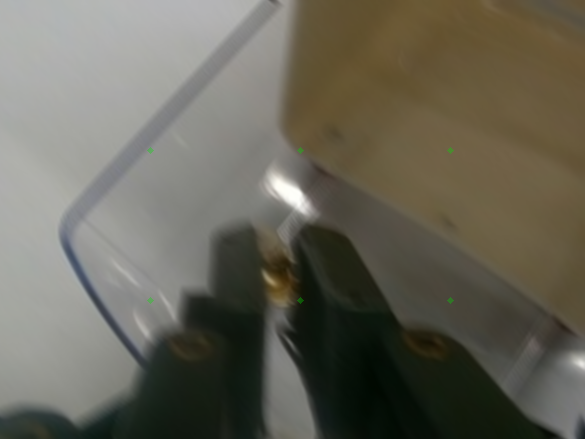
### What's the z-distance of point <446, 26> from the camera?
Somewhere near 192mm.

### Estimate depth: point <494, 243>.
Maybe 158mm.

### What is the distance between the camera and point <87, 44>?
Maybe 212mm.

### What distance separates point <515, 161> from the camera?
It's about 172mm away.

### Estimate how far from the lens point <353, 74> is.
I'd estimate 181mm.

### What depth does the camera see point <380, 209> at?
Close to 180mm.

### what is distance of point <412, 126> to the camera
It's roughly 176mm from the lens.

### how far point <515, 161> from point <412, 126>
About 34mm apart.

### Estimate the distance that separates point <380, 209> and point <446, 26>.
Roughly 73mm.

